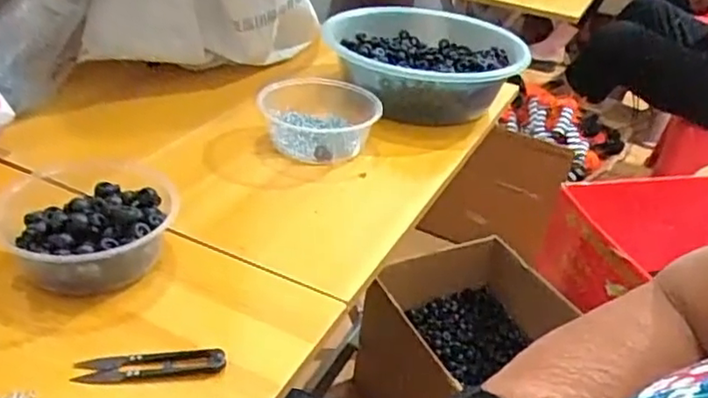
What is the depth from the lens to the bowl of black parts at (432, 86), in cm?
89.6
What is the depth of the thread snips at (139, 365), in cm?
45.5
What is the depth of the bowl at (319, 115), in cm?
76.3
